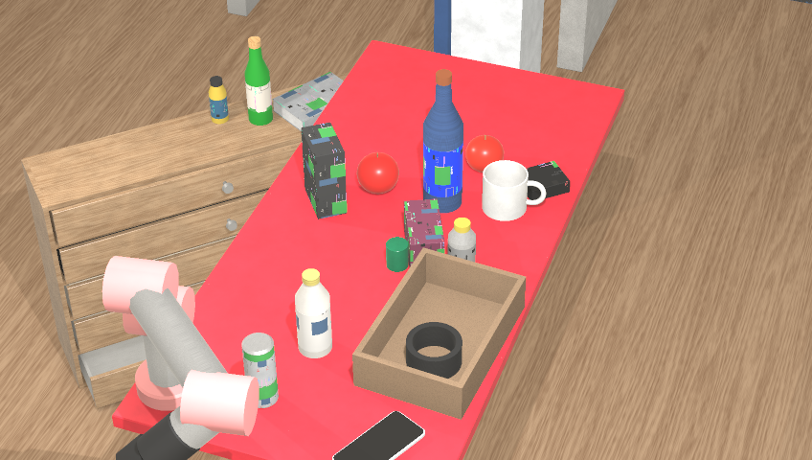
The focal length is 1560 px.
### Roughly how far is the box at pixel 548,180 from the cylinder at pixel 396,254 in the actual scene in m? Digits only.
0.38

### how far away is the bottle at pixel 462,240 from the surface at 416,433
In m, please. Digits only.
0.42

### How far off is the bottle at pixel 462,240 from whoever took this picture in m? Digits only.
2.85

### The surface at 106,24 and the surface at 440,335: distance in m? Digits only.
2.91

### Is it more than 6 m from the camera to the box at pixel 548,180? (yes/no)
No

